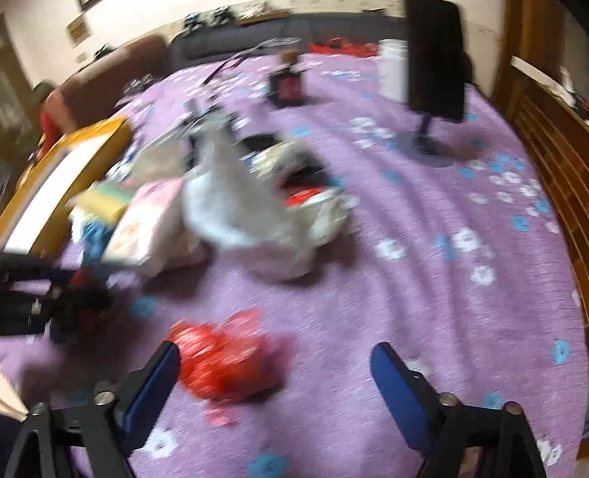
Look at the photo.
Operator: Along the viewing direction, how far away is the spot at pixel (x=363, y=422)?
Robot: 12.5 cm
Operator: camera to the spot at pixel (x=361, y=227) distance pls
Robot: 21.7 cm
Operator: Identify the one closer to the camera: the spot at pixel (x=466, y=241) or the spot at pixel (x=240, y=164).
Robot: The spot at pixel (x=240, y=164)
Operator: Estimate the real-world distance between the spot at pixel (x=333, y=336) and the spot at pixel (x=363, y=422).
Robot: 6.1 cm
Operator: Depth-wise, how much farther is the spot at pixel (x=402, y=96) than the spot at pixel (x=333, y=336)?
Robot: 20.2 cm
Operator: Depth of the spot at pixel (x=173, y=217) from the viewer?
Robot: 17.7 cm
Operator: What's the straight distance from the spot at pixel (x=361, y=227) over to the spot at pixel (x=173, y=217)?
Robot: 14.9 cm
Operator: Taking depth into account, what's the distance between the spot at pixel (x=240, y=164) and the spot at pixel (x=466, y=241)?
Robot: 19.8 cm
